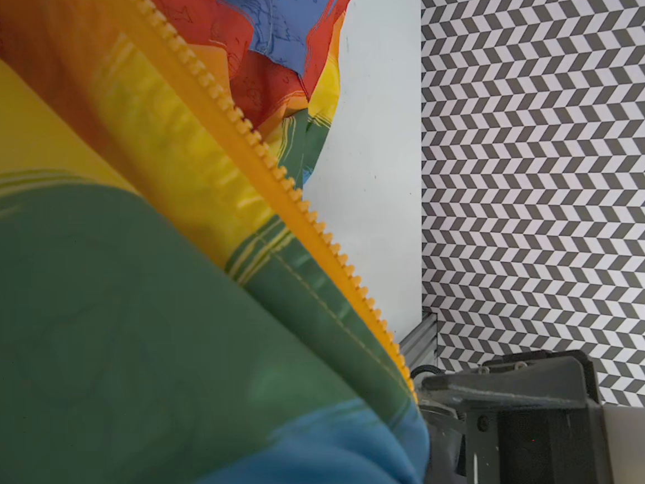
Need depth of point (295, 74) from the camera. Tell me briefly. From the viewpoint of this photo, point (295, 74) is 11.6 in away.
Need depth of point (617, 117) from the camera. Tell me briefly. From the viewpoint of this photo, point (617, 117) is 18.8 in away.
Need depth of point (550, 112) from the camera. Tell me briefly. From the viewpoint of this photo, point (550, 112) is 20.9 in away.
Need depth of point (592, 116) from the camera. Tell me briefly. From the viewpoint of this photo, point (592, 116) is 19.6 in away.
Need depth of point (626, 157) from the camera. Tell me briefly. From the viewpoint of this photo, point (626, 157) is 18.8 in away.
Need depth of point (547, 136) from the camera. Tell me briefly. From the viewpoint of this photo, point (547, 136) is 21.2 in away.
